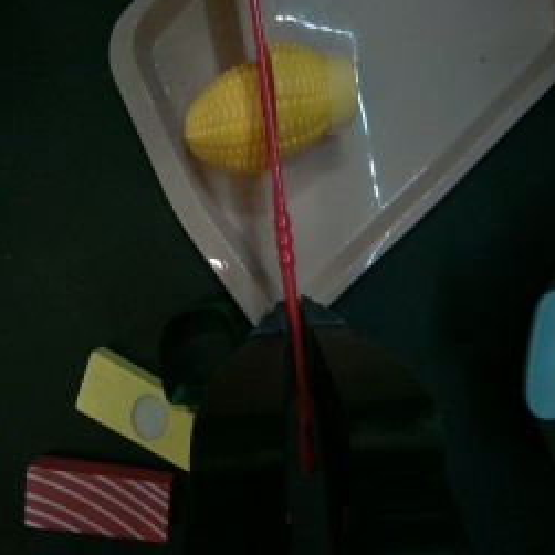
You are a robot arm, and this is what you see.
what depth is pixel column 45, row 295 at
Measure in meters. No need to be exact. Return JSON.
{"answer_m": 0.19}

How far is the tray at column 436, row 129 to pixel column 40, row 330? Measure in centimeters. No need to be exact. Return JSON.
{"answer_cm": 23}

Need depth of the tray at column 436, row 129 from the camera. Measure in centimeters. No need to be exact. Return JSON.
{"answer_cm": 19}

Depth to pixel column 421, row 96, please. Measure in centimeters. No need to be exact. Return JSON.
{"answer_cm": 19}

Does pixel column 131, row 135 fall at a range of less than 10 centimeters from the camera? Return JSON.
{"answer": false}

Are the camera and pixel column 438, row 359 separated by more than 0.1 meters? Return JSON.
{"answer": true}

